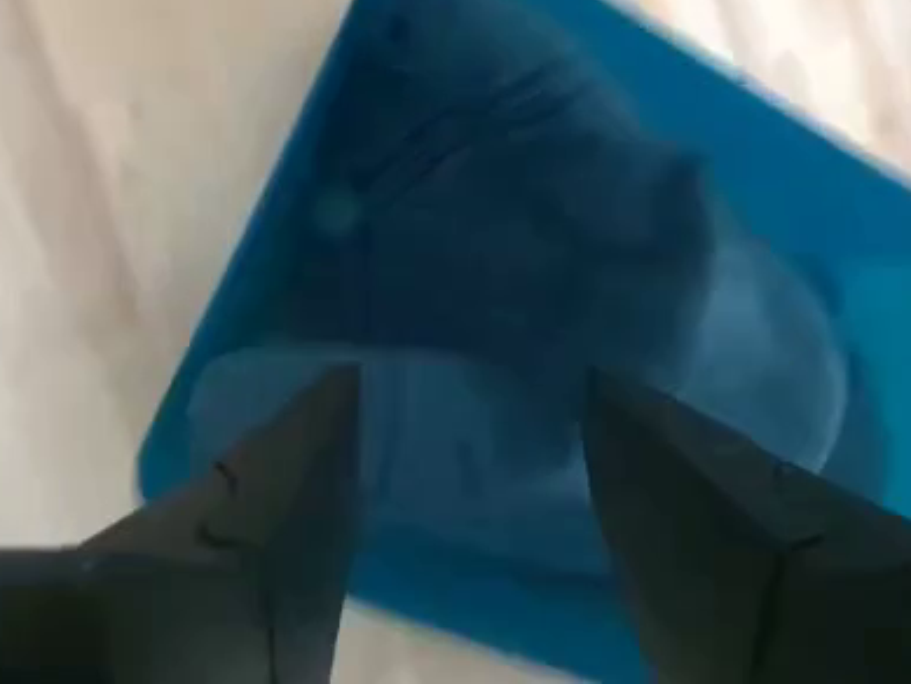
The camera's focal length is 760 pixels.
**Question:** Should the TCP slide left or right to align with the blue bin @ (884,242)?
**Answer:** Right.

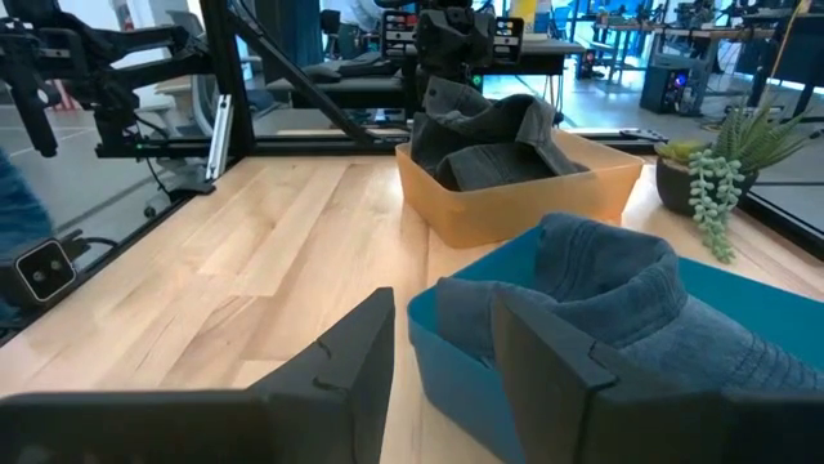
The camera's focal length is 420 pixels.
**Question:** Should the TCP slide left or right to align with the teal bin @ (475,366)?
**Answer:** Right.

